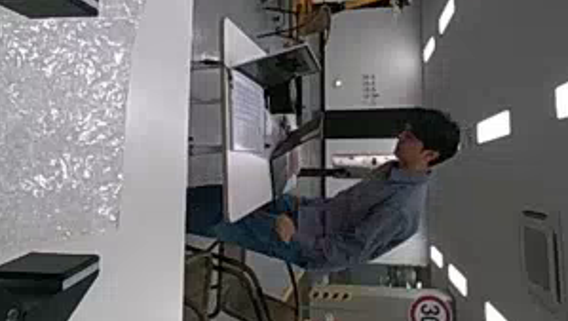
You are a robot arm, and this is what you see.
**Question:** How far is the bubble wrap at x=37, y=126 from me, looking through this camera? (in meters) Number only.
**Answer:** 0.31

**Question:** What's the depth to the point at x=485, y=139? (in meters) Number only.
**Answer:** 4.94

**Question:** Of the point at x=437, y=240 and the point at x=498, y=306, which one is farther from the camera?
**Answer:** point at x=437, y=240

